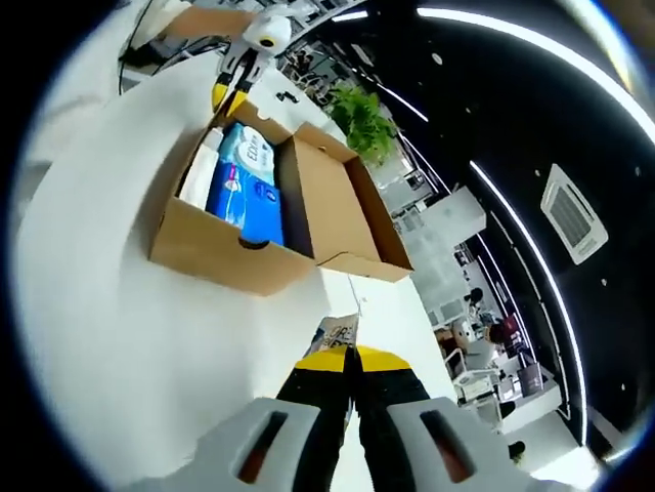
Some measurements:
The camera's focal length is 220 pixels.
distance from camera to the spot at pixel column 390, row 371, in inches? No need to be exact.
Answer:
It's about 3 inches away.
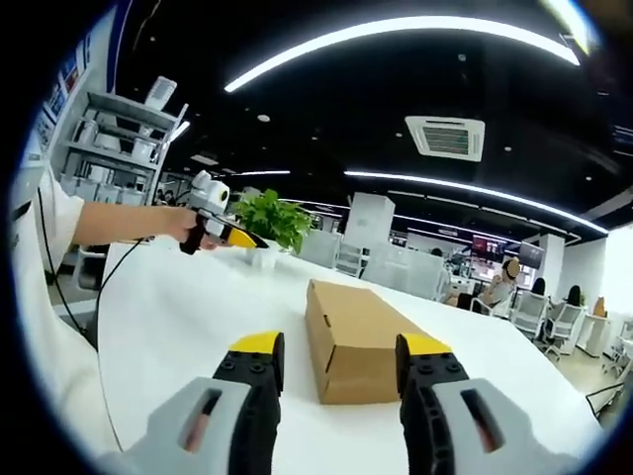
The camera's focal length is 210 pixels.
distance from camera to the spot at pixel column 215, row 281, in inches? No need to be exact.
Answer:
It's about 21 inches away.
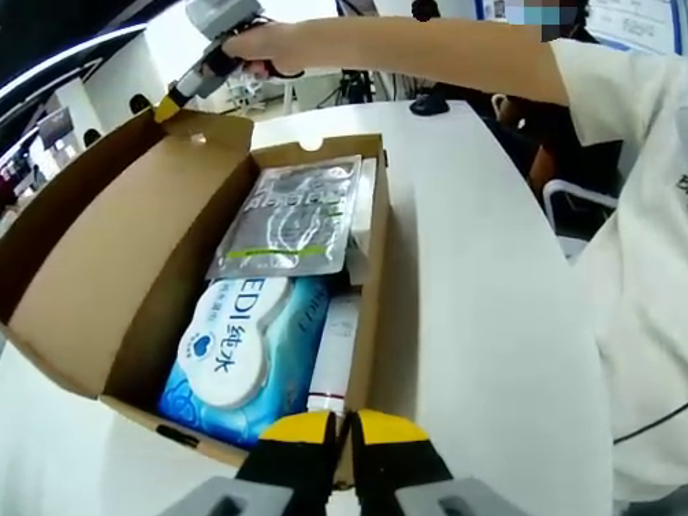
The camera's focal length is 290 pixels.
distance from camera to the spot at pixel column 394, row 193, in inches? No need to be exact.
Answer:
It's about 14 inches away.
